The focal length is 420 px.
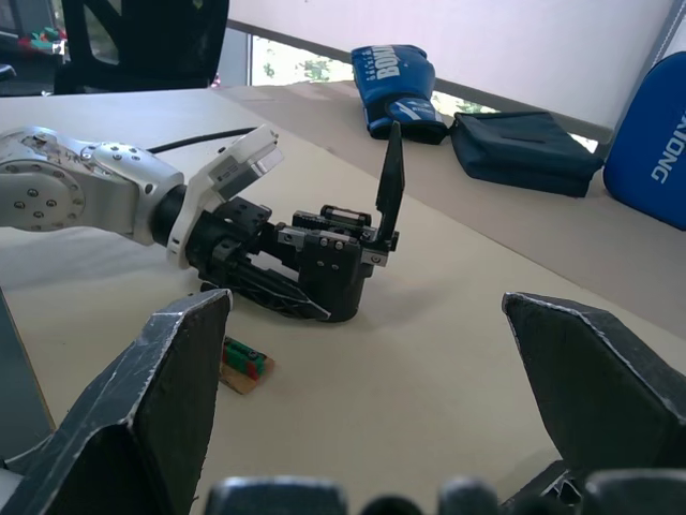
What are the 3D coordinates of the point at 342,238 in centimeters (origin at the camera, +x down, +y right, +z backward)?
(-1.0, -0.3, -27.5)

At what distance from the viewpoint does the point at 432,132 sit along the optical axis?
2.232 ft

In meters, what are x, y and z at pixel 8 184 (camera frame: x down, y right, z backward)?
(-0.043, -0.208, -0.256)

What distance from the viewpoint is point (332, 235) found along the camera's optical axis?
27.7 centimetres

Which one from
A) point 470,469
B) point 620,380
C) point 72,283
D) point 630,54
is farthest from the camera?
point 630,54

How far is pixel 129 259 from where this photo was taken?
321mm

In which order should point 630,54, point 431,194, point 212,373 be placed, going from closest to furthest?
1. point 212,373
2. point 431,194
3. point 630,54

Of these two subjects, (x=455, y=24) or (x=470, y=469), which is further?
(x=455, y=24)

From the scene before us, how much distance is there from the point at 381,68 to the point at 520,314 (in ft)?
2.413

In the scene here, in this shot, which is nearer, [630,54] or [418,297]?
[418,297]

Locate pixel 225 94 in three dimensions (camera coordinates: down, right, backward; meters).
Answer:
(-0.283, -0.215, -0.749)

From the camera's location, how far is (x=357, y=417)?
0.231 meters

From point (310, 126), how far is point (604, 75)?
559 mm

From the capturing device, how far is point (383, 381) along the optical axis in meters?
0.256

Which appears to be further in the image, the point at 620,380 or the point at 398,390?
the point at 398,390

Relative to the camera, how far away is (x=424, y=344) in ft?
0.946

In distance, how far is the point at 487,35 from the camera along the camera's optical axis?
2.987 feet

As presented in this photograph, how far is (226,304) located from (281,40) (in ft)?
4.560

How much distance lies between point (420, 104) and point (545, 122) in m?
0.208

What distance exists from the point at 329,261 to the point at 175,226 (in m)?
0.104

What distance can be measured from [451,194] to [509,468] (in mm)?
362

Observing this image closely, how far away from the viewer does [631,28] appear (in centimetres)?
74.2

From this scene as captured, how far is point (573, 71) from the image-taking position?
31.92 inches
